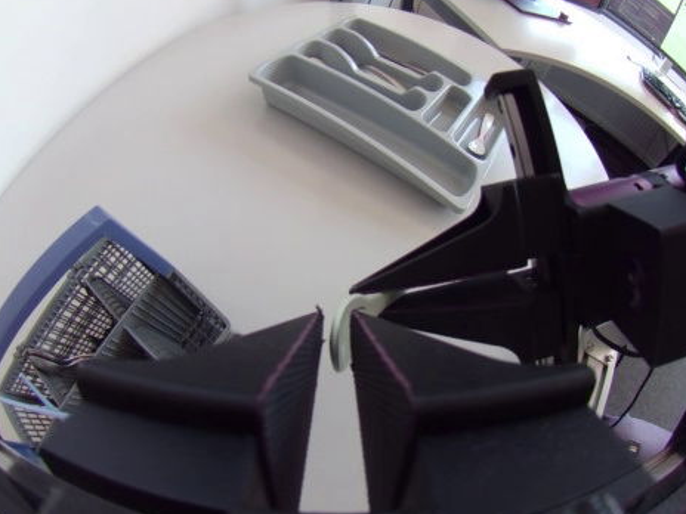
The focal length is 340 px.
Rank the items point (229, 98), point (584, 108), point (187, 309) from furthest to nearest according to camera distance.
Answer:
1. point (584, 108)
2. point (229, 98)
3. point (187, 309)

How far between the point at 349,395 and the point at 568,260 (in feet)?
0.855

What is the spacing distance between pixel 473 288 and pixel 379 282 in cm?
4.6

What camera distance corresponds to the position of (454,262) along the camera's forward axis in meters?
0.121

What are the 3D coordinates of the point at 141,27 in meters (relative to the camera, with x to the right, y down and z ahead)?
(-0.419, -0.467, 0.477)

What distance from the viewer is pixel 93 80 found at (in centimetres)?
45.9

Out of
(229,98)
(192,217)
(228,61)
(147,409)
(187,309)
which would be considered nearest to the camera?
(147,409)

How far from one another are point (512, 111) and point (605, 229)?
6.0 cm

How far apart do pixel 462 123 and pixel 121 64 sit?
668 mm

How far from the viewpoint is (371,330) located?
8.2 cm

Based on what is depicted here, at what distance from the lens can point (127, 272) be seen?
282mm

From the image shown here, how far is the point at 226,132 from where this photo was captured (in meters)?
0.446

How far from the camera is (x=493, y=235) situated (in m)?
0.113

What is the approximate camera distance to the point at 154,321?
24.8 centimetres

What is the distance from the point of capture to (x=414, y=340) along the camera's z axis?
73 mm

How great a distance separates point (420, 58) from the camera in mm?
517

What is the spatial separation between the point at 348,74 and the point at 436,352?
1.757 feet

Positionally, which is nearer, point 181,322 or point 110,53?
point 181,322

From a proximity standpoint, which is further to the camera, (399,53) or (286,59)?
(399,53)

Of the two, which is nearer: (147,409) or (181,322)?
(147,409)

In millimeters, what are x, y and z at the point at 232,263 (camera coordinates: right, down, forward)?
(-123, 9, 363)

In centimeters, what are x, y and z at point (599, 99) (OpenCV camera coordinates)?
(158.5, -91.6, 143.2)

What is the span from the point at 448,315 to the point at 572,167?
1.775 feet
